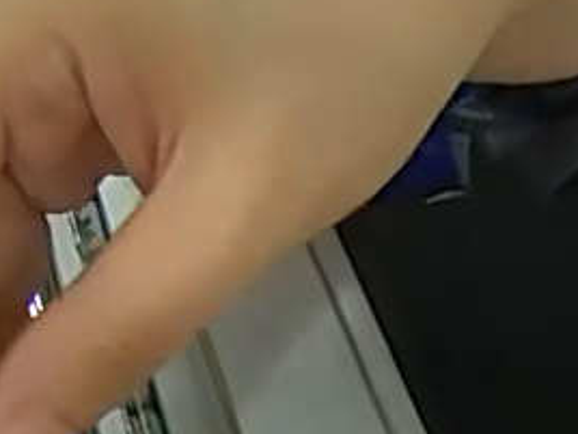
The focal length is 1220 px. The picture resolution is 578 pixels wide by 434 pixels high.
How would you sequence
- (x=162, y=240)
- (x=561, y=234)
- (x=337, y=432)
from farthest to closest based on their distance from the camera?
(x=561, y=234) → (x=337, y=432) → (x=162, y=240)

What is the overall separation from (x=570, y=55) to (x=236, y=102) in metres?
0.143

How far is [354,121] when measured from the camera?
7.81 inches

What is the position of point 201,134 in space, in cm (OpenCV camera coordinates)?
(-1.3, -1.2, 18.1)

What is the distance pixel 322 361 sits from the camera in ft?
0.820

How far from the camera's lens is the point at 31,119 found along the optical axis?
0.572 ft

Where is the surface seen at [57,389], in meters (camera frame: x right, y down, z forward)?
(-0.034, 0.025, 0.176)

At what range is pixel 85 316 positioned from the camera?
0.178 meters

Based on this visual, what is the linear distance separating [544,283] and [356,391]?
0.239m

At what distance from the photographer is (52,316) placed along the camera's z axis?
17.9cm

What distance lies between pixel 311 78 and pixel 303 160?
0.042ft

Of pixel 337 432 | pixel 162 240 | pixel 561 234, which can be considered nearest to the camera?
pixel 162 240

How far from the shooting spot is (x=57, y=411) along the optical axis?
0.579ft

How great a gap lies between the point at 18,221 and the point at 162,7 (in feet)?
0.136

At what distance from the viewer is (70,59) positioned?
172 mm

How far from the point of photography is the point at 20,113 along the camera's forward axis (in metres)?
0.172

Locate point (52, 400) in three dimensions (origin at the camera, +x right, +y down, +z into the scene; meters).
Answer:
(-0.034, 0.027, 0.176)

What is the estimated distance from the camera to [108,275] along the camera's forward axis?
7.10 inches

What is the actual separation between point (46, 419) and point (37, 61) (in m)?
0.052

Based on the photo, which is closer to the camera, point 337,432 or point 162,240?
point 162,240

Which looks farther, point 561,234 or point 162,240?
point 561,234
